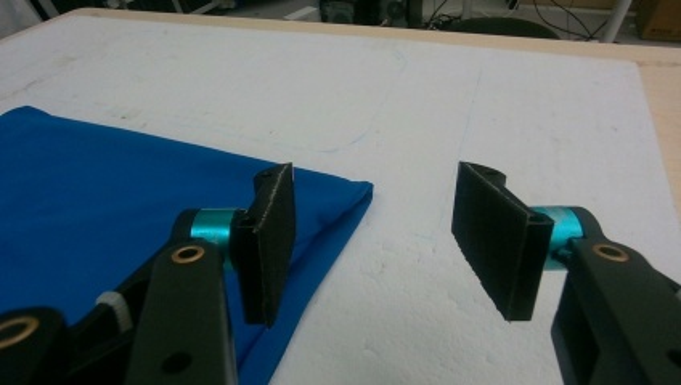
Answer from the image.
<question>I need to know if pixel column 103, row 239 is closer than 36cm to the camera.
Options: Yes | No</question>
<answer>Yes</answer>
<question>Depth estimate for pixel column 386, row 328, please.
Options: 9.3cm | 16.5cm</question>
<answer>16.5cm</answer>
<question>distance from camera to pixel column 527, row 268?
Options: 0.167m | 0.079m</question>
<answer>0.079m</answer>
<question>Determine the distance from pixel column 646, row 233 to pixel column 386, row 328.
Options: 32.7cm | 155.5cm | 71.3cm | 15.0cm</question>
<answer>15.0cm</answer>
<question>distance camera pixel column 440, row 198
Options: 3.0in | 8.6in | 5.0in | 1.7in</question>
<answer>8.6in</answer>
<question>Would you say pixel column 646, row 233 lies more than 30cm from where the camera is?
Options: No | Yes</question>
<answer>No</answer>
